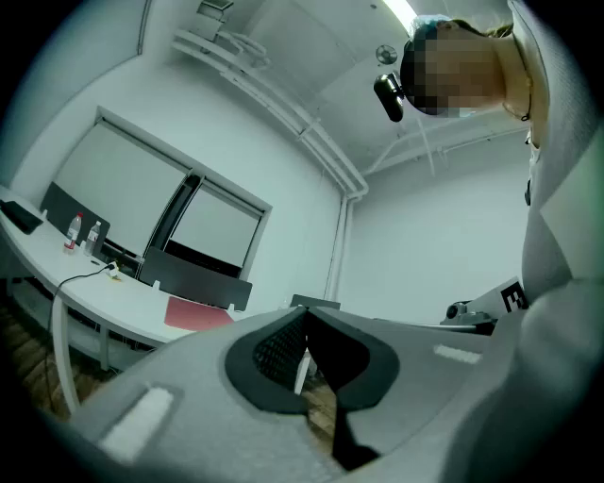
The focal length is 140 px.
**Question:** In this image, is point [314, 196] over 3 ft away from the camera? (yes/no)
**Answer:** Yes

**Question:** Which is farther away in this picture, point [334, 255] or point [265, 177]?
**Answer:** Probably point [334, 255].

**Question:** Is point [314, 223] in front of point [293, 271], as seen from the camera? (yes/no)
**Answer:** No

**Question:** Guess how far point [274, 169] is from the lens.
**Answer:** That's 4.7 ft.

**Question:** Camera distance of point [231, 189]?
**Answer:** About 4.0 ft from the camera.

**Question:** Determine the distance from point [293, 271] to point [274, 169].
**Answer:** About 3.7 ft apart.

